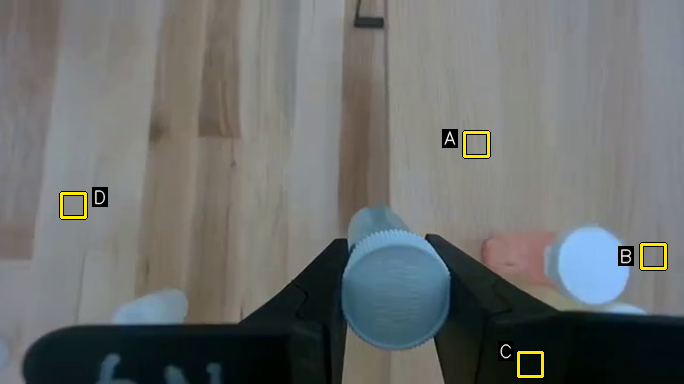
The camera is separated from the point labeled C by 1.9 inches.
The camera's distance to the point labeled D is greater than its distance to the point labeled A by 4.7 inches.
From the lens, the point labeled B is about 7.4 inches away.
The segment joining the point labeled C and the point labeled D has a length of 14.6 inches.
